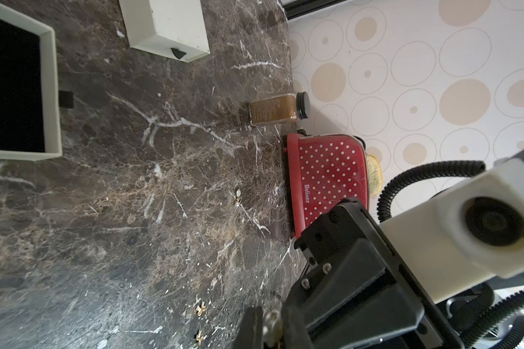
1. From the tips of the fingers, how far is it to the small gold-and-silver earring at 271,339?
Estimated at 8 millimetres.
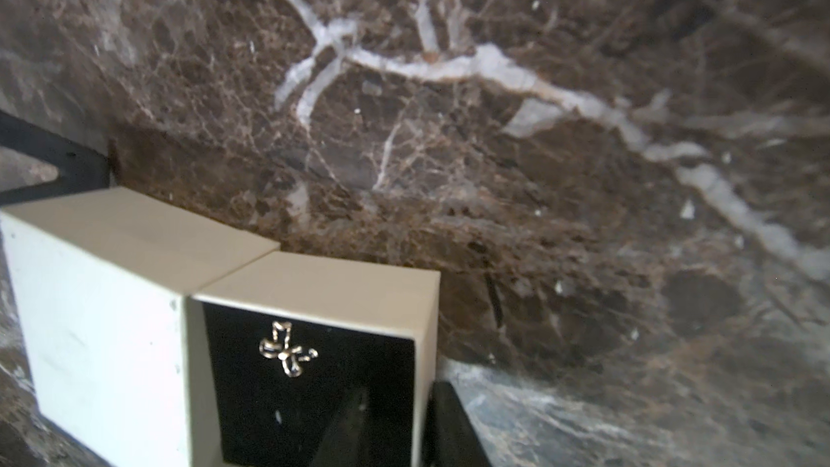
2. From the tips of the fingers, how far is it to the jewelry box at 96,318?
Estimated at 93 millimetres.
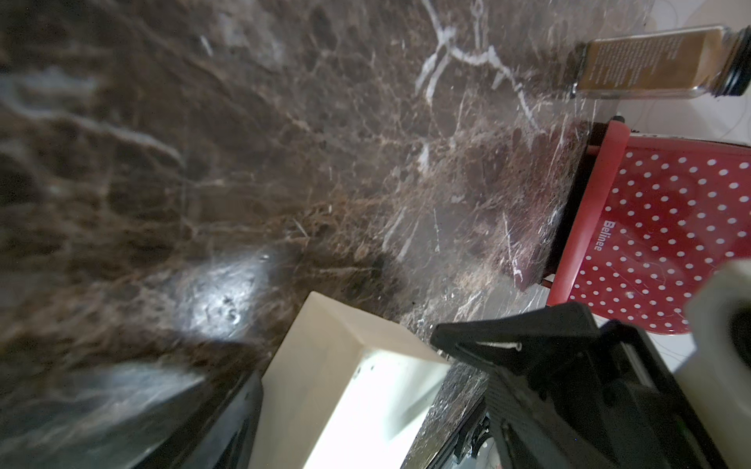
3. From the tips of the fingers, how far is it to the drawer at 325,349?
Estimated at 21 millimetres.
